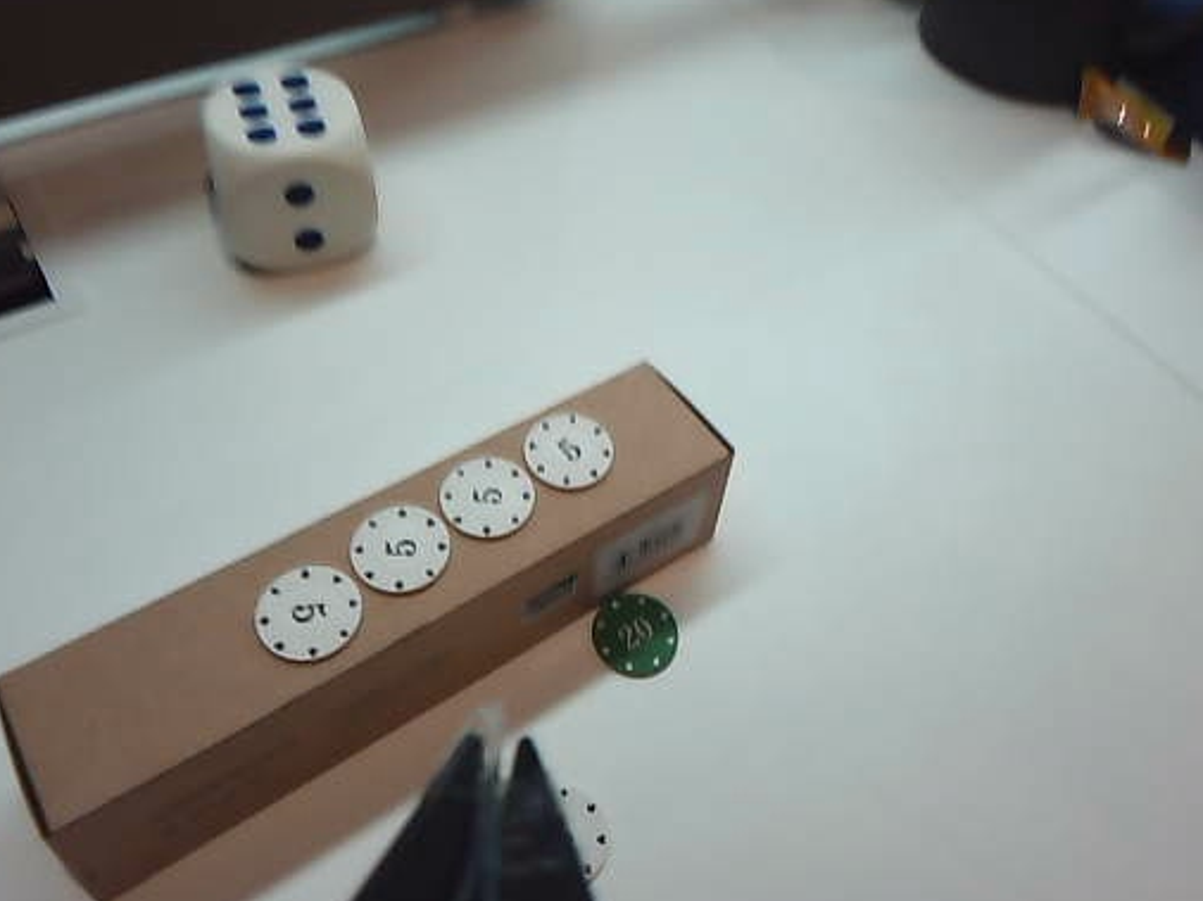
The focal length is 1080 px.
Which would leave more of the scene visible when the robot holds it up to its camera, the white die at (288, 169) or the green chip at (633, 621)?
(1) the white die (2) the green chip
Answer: 2
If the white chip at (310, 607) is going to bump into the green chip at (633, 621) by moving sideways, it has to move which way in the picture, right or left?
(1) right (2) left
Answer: 1
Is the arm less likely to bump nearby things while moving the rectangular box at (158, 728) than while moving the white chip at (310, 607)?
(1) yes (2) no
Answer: 2
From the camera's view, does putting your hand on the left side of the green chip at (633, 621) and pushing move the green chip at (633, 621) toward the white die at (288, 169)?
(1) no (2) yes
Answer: 1
